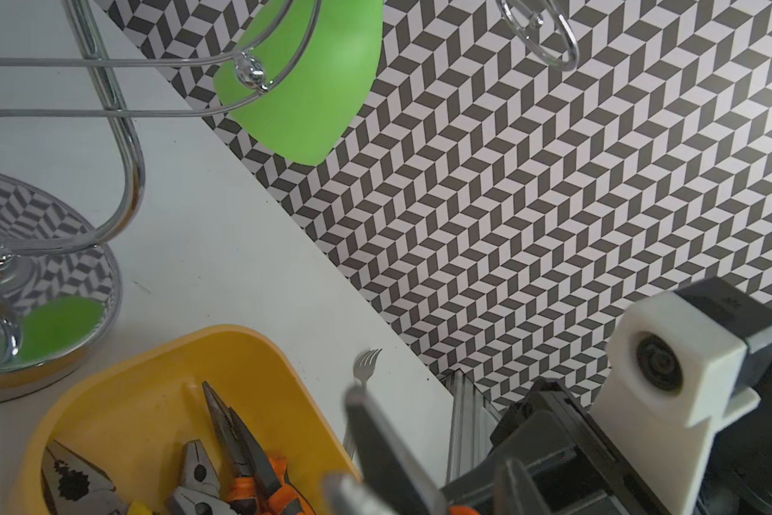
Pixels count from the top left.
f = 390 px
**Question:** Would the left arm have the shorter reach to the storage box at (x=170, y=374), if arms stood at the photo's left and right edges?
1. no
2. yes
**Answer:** 2.

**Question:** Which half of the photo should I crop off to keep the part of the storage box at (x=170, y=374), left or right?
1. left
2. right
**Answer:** 2.

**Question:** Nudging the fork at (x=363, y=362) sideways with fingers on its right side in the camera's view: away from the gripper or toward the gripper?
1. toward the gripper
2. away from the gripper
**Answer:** 2.

